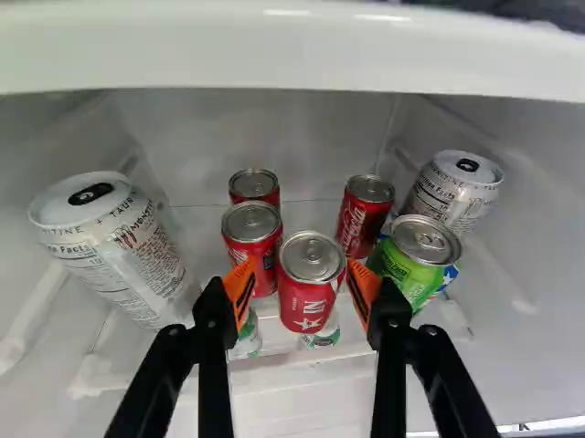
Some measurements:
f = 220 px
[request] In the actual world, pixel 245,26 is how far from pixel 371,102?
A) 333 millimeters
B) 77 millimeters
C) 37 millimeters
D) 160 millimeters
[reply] A
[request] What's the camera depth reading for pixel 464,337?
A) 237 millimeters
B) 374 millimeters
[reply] A
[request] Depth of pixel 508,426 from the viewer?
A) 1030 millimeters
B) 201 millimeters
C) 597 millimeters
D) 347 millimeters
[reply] B
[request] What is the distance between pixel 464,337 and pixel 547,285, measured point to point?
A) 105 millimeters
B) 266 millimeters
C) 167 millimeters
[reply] A
